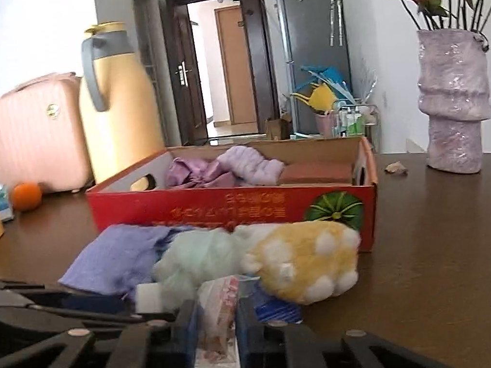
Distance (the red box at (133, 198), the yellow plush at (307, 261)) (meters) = 0.228
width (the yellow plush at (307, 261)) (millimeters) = 54
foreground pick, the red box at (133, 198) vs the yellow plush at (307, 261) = yellow plush
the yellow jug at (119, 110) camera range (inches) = 21.8
